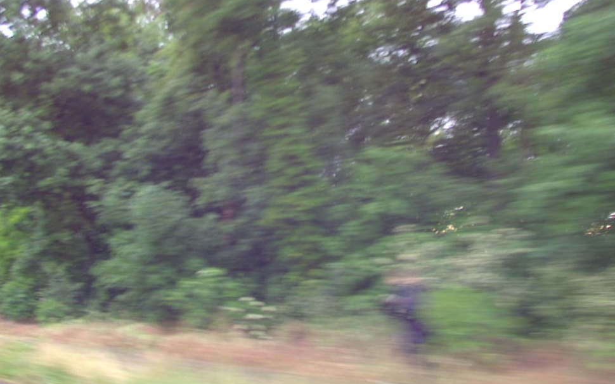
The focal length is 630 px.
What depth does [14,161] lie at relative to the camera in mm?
19742

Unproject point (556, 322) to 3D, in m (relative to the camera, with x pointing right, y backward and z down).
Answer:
(4.60, -11.80, 2.36)

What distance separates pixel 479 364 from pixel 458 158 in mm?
15644

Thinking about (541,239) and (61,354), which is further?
(541,239)

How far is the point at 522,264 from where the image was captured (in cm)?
1399

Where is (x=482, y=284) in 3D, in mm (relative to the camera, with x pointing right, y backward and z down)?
(3422, -12539, 1790)

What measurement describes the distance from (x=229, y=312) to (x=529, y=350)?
253 inches

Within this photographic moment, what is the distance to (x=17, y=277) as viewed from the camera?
816 inches

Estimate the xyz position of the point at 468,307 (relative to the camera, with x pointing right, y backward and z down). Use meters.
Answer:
(2.50, -9.90, 1.75)

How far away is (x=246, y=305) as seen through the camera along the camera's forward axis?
14875 millimetres

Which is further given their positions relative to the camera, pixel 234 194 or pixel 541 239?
pixel 234 194

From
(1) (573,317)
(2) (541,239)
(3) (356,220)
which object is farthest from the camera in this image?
(3) (356,220)

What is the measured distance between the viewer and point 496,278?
1210 centimetres

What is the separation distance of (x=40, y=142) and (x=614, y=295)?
17.2m

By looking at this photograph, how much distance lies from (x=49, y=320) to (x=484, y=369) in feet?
43.1

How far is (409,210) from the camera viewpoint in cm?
1658

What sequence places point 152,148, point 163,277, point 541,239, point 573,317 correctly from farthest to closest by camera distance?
point 152,148 → point 163,277 → point 541,239 → point 573,317

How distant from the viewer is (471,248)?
15351 millimetres

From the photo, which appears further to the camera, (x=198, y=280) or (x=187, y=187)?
(x=187, y=187)

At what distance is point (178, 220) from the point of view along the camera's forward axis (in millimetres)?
16488

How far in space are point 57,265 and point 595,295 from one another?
16812 millimetres

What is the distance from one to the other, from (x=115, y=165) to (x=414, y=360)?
16.8 meters

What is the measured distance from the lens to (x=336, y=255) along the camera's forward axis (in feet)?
49.3
